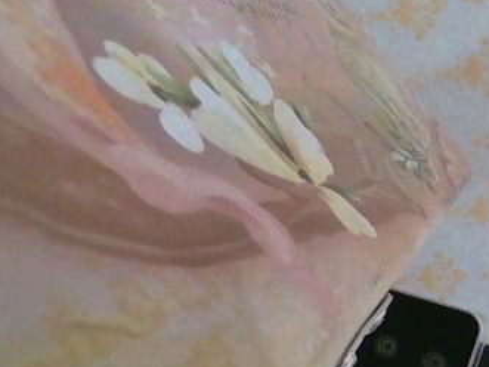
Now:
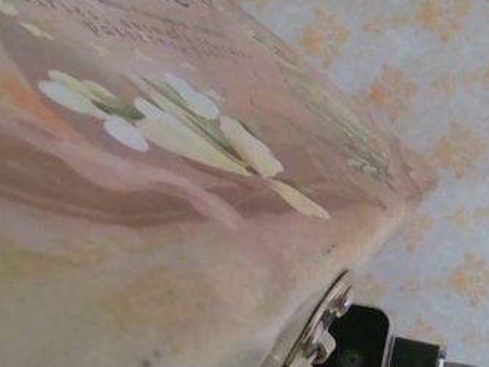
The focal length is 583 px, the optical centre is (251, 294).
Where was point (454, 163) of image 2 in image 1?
out of view
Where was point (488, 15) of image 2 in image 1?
out of view
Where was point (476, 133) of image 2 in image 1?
out of view
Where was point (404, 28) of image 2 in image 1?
out of view
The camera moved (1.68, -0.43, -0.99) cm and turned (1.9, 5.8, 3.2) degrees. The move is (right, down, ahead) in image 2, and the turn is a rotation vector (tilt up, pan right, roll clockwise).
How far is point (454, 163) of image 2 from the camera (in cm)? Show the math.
Same point in image 1: out of view, so can't triangulate
Estimated depth ≈ 62.0 cm
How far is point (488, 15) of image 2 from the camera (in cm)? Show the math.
Same point in image 1: out of view, so can't triangulate
Estimated depth ≈ 58.0 cm
